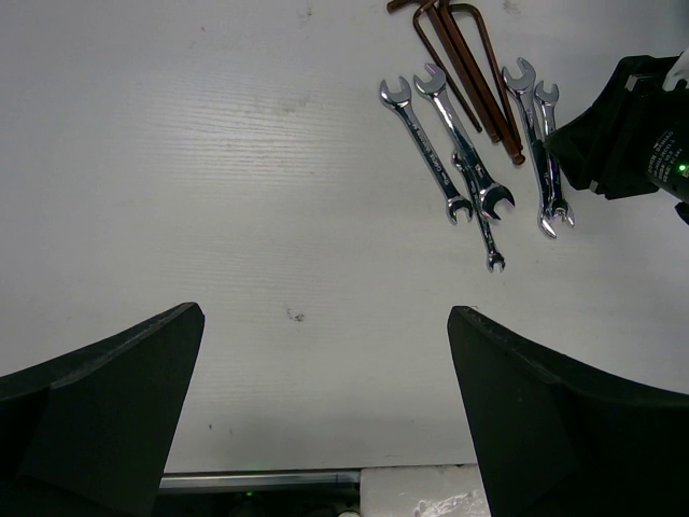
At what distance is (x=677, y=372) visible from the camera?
414 millimetres

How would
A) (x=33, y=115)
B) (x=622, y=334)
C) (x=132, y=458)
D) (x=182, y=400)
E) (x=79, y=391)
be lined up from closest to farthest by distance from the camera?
(x=79, y=391) → (x=132, y=458) → (x=182, y=400) → (x=33, y=115) → (x=622, y=334)

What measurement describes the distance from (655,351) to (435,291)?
0.234 metres

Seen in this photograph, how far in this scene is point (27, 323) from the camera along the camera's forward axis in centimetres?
34.8

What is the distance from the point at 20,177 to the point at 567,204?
1.596 feet

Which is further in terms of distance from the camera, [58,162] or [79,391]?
[58,162]

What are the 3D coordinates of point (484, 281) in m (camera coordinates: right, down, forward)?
(0.135, 0.015, 0.391)

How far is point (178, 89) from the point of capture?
36.1 cm

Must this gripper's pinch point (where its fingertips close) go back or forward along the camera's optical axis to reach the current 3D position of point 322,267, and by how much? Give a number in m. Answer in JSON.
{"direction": "forward", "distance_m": 0.225}

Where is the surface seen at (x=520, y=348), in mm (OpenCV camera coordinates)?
(43, 20, 100)

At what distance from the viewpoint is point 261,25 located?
369 mm

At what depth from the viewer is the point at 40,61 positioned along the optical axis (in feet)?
1.144

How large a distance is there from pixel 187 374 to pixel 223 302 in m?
0.233

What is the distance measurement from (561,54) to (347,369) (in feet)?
1.187

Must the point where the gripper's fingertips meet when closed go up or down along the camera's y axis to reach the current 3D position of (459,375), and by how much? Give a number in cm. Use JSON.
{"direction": "down", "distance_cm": 1.9}

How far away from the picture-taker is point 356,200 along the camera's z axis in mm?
378

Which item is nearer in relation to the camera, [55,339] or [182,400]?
[182,400]

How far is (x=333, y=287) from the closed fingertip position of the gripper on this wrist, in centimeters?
22.6

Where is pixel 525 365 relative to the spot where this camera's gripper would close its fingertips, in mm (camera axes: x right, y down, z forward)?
(45, 4, -60)

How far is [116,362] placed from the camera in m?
0.094

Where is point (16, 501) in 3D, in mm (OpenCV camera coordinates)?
(-54, 39, 69)

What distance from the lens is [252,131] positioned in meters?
0.368

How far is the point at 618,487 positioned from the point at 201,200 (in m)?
0.352

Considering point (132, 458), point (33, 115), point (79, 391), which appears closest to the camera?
point (79, 391)

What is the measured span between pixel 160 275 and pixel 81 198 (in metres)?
0.092

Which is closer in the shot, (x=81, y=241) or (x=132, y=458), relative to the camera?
(x=132, y=458)

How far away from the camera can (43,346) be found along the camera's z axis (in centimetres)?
34.9
